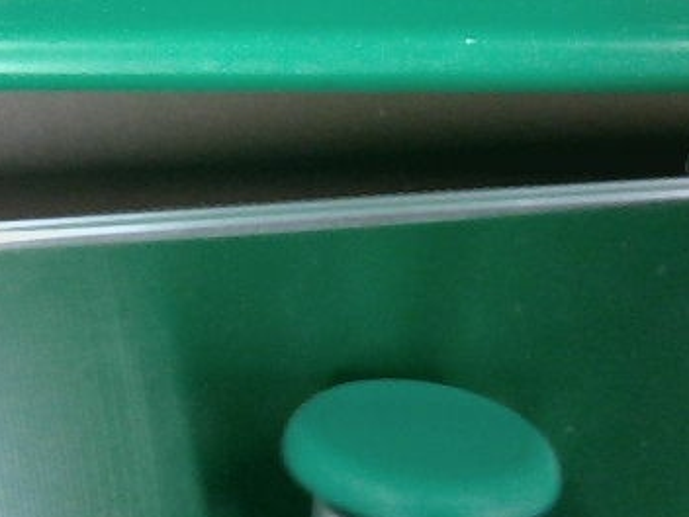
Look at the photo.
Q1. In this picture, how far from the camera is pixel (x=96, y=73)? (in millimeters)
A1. Approximately 174 mm.

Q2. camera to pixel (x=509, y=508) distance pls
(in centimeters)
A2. Approximately 12.4 cm.

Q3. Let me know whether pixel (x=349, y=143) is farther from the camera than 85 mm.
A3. Yes.

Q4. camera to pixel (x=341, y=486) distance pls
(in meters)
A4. Approximately 0.125 m.

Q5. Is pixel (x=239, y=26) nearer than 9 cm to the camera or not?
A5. No.

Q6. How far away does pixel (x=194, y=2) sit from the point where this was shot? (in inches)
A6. Approximately 7.5 in.

